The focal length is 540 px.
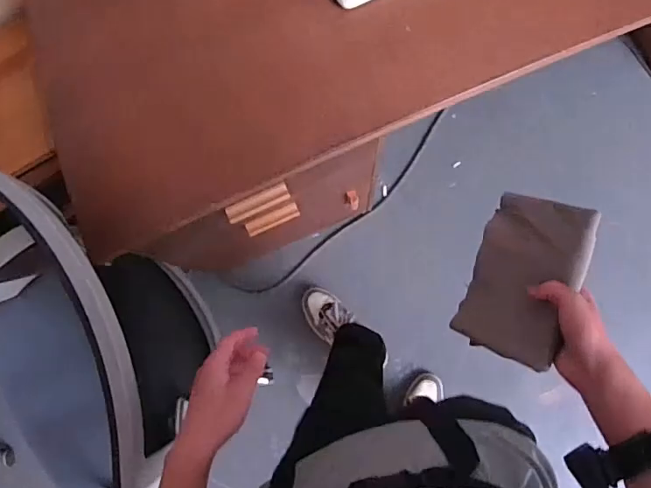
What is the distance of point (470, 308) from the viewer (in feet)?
1.91

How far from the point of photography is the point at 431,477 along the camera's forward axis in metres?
0.44

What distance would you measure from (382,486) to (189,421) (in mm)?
188

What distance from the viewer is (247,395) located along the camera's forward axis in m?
0.51

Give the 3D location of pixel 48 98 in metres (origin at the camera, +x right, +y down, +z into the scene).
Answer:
(-0.456, -0.237, 0.779)

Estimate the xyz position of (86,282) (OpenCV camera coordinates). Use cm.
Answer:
(-25.6, 4.3, 53.7)

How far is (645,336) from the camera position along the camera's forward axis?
4.274ft

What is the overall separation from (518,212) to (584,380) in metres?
0.21

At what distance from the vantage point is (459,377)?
138.1 centimetres

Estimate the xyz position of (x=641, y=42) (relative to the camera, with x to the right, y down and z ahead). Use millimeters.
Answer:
(1051, -647, 1458)

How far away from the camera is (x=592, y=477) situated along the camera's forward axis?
16.54 inches

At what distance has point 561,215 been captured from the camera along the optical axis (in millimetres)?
534

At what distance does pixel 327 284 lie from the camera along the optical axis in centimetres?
146.4

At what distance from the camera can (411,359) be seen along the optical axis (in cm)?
140.8
